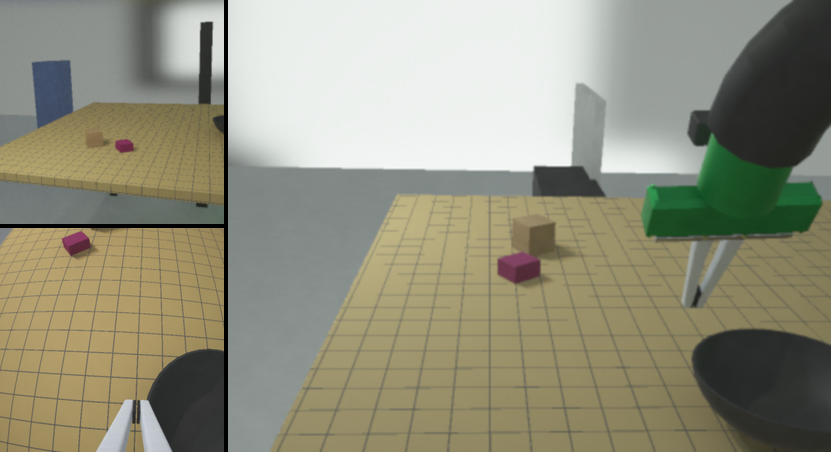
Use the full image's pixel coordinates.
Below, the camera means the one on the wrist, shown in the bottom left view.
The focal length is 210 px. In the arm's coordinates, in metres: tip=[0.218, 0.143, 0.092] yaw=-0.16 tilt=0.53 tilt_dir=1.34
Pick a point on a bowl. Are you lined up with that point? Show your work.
Bowl: pixel (214, 417)
Where the gripper would land: (131, 421)
Error right in the picture ≈ 0.127 m
Error up in the picture ≈ 0.007 m
Picture right, in the arm's axes = (cos(yaw), sin(yaw)) = (cos(-0.16), sin(-0.16)) = (0.987, -0.159)
Picture up, in the arm's axes = (-sin(yaw), cos(yaw)) = (0.159, 0.987)
Move = error right × picture right + error up × picture up = 0.127 × (0.987, -0.159) + 0.007 × (0.159, 0.987) = (0.126, -0.013) m
Target = tip + move = (0.218, 0.143) + (0.126, -0.013) = (0.344, 0.130) m
Distance to move = √(0.126² + (-0.013)²) = 0.127 m
Lined up (within 0.02 m)? 0.127 ≥ 0.02, so no
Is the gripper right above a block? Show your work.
Block: pixel (76, 243)
Where the gripper would land: (131, 421)
Error right in the picture ≈ -0.143 m
Error up in the picture ≈ 0.362 m
Picture right, in the arm's axes = (cos(yaw), sin(yaw)) = (cos(-0.16), sin(-0.16)) = (0.987, -0.159)
Picture up, in the arm's axes = (-sin(yaw), cos(yaw)) = (0.159, 0.987)
Move = error right × picture right + error up × picture up = -0.143 × (0.987, -0.159) + 0.362 × (0.159, 0.987) = (-0.084, 0.380) m
Target = tip + move = (0.218, 0.143) + (-0.084, 0.380) = (0.134, 0.523) m
Distance to move = √((-0.084)² + 0.380²) = 0.389 m
Lined up (within 0.02 m)? 0.389 ≥ 0.02, so no
